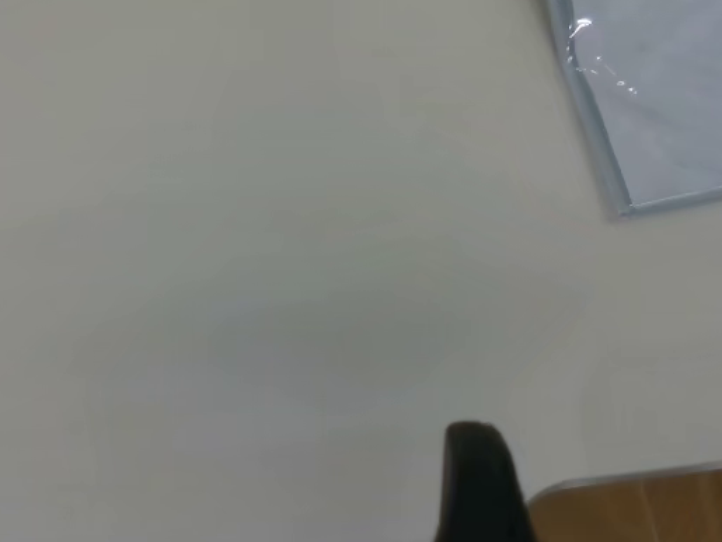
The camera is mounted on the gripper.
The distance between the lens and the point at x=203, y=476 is 46.1 centimeters.
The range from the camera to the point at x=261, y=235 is 53.1 centimeters.
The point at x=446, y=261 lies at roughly 52.0 centimeters from the camera.
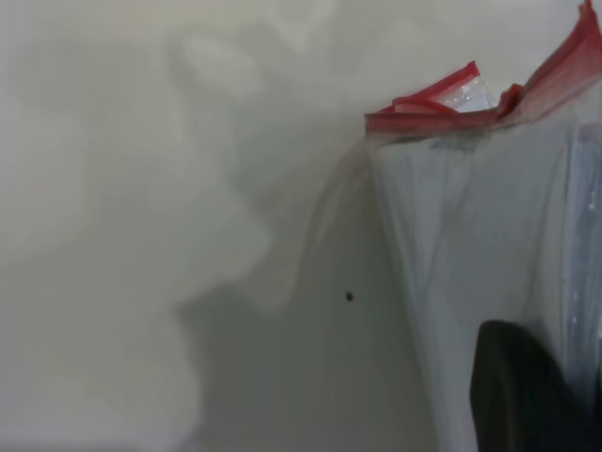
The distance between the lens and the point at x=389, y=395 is 26.4 centimeters.
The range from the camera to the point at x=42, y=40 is 26.6 centimeters.
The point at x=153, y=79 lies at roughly 28.0 centimeters from the camera.
